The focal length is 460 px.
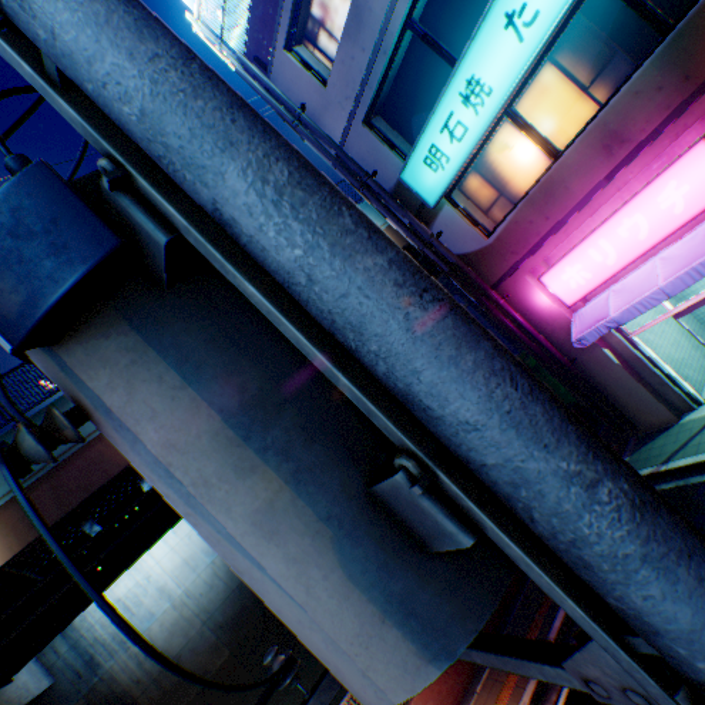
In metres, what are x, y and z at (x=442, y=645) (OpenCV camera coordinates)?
(0.23, 0.73, 1.14)

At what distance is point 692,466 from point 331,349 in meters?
11.8

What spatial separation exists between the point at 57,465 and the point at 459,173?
12249 mm

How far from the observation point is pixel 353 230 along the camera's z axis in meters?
0.77

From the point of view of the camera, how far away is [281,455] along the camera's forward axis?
3.92ft

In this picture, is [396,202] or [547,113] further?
[396,202]

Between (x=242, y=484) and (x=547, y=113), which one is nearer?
(x=242, y=484)

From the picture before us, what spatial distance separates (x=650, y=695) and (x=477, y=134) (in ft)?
36.2

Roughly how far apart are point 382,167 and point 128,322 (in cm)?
1252

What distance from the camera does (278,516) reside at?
3.90 feet

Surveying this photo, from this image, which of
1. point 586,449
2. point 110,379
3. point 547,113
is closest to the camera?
point 586,449

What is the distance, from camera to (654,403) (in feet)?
37.4

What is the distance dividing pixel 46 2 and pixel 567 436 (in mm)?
1168

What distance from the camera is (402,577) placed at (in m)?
1.16

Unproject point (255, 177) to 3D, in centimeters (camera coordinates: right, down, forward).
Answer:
(-16, -30, 77)

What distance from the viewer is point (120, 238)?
43.7 inches

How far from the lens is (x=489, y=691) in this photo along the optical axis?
9.63 metres

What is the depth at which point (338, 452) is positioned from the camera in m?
1.21

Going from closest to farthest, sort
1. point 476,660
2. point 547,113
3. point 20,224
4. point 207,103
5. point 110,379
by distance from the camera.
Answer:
point 207,103 < point 20,224 < point 110,379 < point 476,660 < point 547,113

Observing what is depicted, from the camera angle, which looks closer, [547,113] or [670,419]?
[547,113]

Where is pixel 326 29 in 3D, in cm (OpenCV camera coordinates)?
(-65, -853, 1187)

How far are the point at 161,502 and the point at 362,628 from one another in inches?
607

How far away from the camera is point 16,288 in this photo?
110cm
